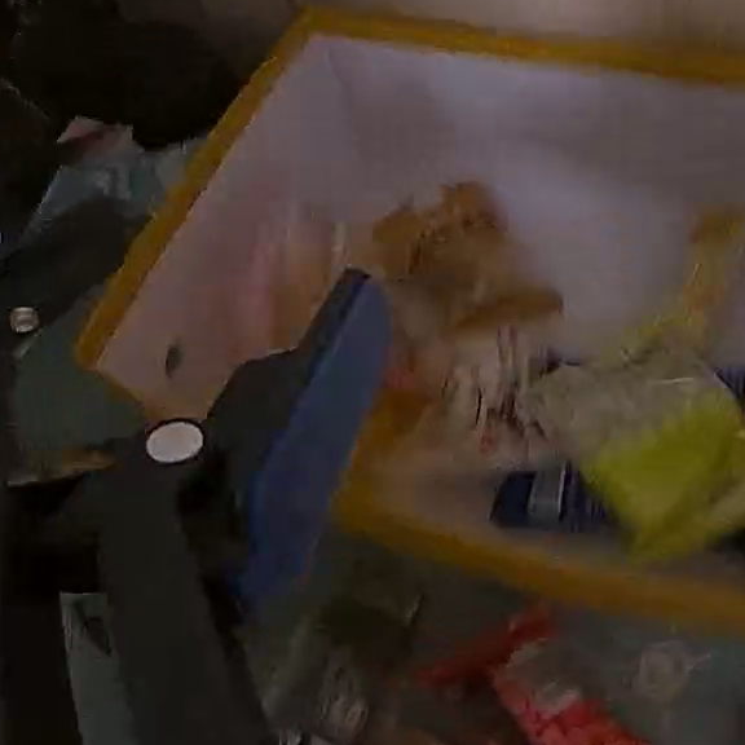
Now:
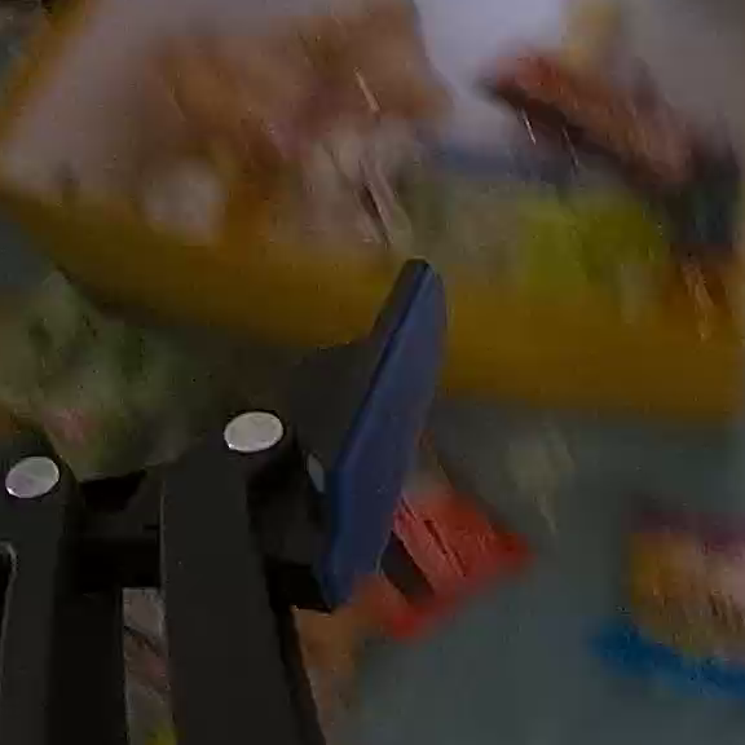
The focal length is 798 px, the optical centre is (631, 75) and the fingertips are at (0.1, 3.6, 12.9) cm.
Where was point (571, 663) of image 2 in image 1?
out of view
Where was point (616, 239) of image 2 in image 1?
[741, 465]
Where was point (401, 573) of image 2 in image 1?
out of view
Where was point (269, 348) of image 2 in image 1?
[387, 562]
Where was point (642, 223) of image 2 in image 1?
out of view
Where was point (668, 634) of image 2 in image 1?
out of view
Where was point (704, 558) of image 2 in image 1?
out of view
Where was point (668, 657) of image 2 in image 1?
out of view
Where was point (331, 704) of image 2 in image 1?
out of view
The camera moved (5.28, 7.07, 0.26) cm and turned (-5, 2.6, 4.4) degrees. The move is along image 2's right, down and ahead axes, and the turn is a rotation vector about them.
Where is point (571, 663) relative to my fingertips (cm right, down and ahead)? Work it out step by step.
In image 1: out of view, so can't triangulate
Depth ≈ 22.4 cm
Right of the camera ≈ -2.1 cm
Down from the camera ≈ 20.7 cm
From the fingertips = (right, down, depth) - fingertips = (-2.1, 20.7, 22.4) - (0.1, 3.6, 12.9) = (-2.2, 17.1, 9.5) cm
Between the fingers? no
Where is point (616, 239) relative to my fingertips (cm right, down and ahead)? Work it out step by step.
In image 1: (741, 465)
Lens distortion: too large to triangulate
Depth ≈ 30.7 cm
Right of the camera = (x - centre x) * depth / focal length = (616 - 631) * 30.7 / 798 = -0.6 cm
Down from the camera = (y - centre y) * depth / focal length = (239 - 75) * 30.7 / 798 = 6.3 cm
From the fingertips = (right, down, depth) - fingertips = (-0.6, 6.3, 30.7) - (0.1, 3.6, 12.9) = (-0.7, 2.7, 17.8) cm
Between the fingers? no
